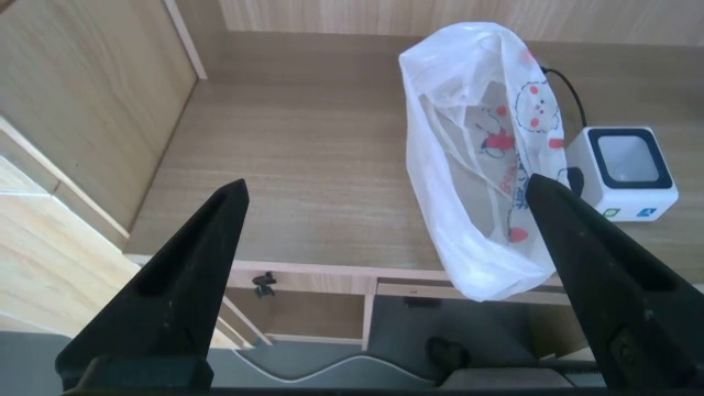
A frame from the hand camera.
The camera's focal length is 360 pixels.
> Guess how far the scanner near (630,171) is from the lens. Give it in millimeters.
438 mm
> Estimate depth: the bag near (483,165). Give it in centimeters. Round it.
51 cm
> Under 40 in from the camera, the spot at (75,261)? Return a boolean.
true
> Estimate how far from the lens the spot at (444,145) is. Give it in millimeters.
523 mm
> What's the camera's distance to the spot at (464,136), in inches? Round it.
21 in
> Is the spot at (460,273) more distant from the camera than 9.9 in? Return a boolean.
true
